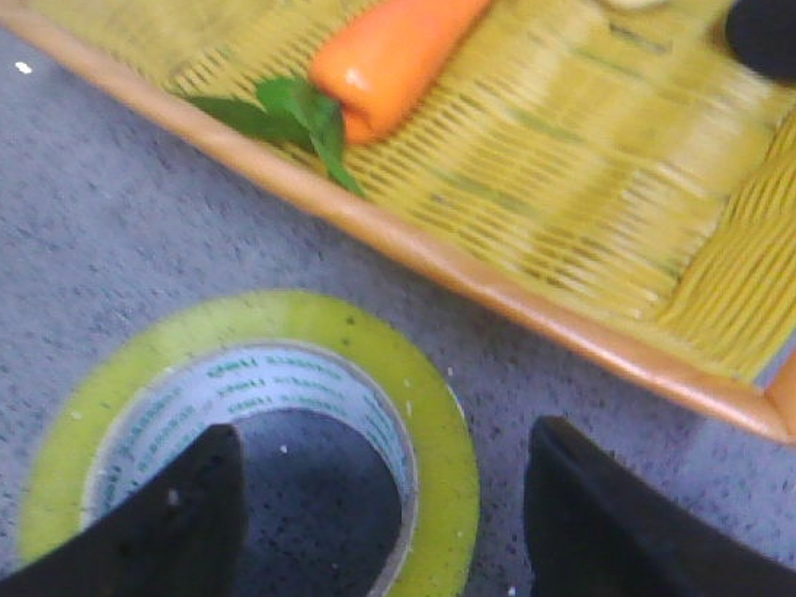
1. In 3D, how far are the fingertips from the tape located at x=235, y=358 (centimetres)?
9.0 centimetres
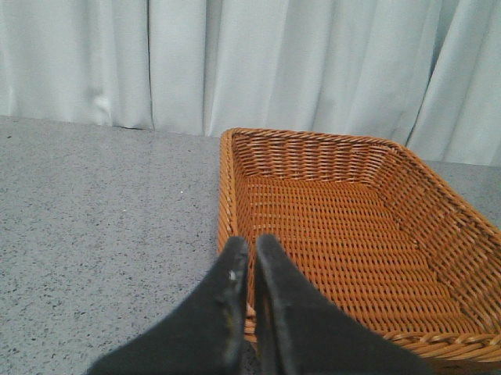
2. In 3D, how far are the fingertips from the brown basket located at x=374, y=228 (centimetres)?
33.2 centimetres
